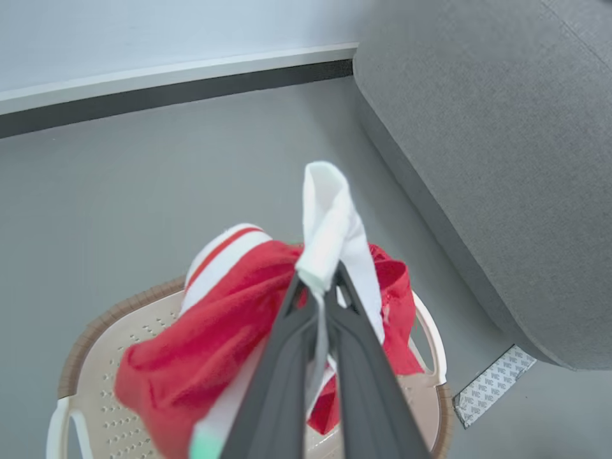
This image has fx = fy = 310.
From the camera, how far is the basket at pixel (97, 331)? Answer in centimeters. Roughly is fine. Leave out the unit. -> 24
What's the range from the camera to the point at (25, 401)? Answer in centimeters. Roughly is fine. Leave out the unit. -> 31
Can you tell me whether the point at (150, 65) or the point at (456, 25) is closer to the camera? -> point at (456, 25)
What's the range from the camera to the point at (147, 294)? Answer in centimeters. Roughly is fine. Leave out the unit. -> 25
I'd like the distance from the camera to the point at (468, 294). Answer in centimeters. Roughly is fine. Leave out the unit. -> 49
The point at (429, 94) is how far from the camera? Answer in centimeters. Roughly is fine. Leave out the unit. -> 38
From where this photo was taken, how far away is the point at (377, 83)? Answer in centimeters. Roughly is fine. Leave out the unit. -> 45
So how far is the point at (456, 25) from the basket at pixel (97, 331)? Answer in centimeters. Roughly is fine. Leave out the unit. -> 46
